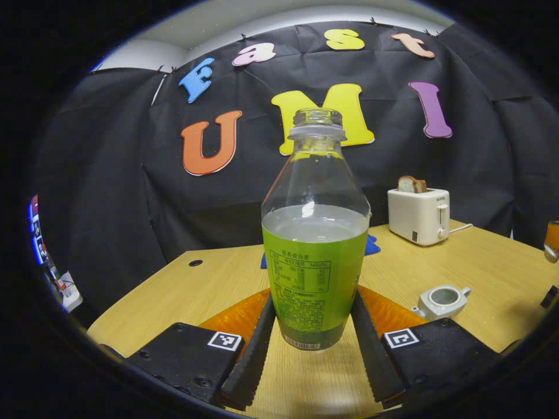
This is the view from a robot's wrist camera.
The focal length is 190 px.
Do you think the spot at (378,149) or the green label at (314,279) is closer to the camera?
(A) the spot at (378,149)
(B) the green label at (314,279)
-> B
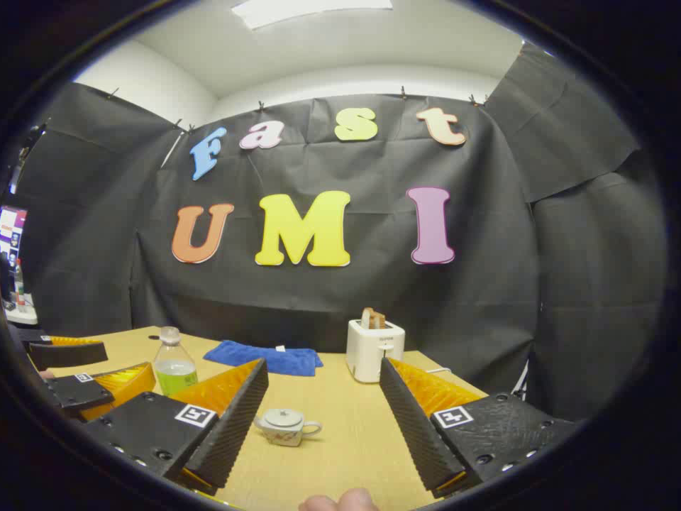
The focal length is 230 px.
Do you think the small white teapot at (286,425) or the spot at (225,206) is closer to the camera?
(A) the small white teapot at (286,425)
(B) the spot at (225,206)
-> A
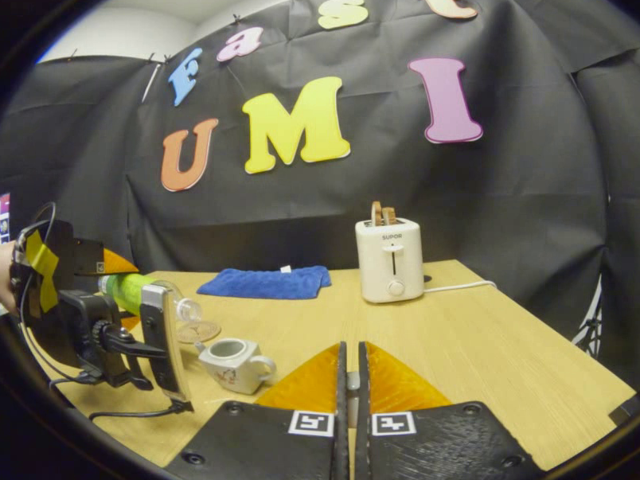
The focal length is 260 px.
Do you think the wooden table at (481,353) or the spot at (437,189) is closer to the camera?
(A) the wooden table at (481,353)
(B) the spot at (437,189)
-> A
